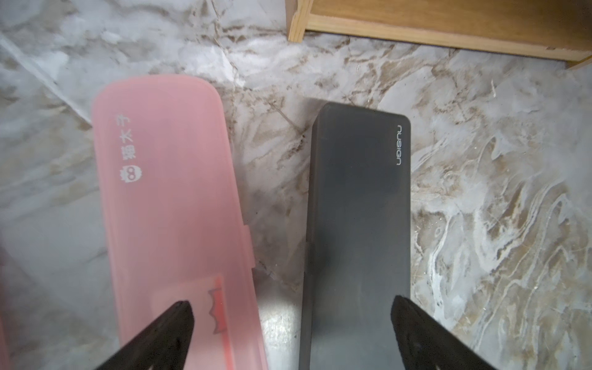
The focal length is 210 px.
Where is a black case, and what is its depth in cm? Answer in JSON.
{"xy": [358, 224], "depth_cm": 13.5}
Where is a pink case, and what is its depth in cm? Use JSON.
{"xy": [179, 236], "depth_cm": 11.9}
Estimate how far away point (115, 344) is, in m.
0.124
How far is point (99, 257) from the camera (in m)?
0.127
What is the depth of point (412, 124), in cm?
18.1
